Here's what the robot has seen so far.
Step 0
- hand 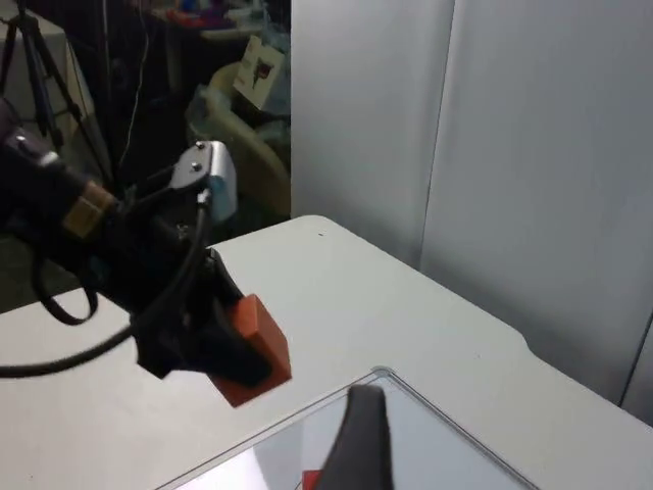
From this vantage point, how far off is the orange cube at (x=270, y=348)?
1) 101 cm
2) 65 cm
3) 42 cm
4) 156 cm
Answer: 3)
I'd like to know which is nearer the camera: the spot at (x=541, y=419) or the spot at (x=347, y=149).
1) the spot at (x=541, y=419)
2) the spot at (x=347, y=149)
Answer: 1)
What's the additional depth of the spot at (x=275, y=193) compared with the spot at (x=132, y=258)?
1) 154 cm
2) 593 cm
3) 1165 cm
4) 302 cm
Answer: 1)
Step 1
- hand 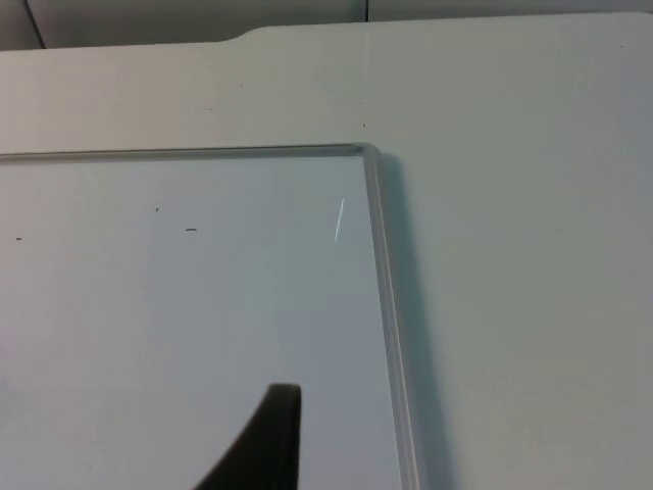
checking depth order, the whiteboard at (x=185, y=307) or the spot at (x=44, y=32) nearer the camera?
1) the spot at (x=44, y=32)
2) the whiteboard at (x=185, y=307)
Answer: 2)
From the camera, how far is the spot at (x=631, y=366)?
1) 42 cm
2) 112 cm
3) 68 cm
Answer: 1)
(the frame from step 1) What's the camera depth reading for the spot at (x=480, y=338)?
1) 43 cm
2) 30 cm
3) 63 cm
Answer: 1)
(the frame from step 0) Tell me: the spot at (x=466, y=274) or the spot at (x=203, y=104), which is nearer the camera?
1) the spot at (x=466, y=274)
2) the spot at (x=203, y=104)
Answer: 1)
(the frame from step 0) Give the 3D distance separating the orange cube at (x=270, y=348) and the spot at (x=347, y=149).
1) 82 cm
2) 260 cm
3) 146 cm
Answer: 1)
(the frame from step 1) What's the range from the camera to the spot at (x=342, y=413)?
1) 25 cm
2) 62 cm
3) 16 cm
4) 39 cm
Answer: 4)
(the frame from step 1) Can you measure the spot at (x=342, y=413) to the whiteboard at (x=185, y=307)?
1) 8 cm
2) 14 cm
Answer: 2)
